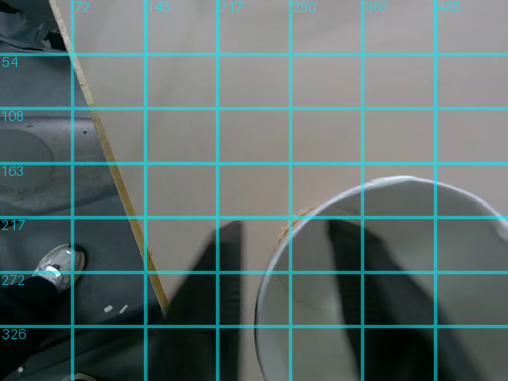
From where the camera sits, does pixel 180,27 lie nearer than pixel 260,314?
no
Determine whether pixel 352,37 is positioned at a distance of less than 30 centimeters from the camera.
yes
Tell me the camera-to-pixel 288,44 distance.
15.5 centimeters
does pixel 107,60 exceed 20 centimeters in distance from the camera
no
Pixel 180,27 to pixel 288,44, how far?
5.3 centimeters
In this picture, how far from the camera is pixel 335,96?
15.7 centimeters
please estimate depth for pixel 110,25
15.2 centimeters
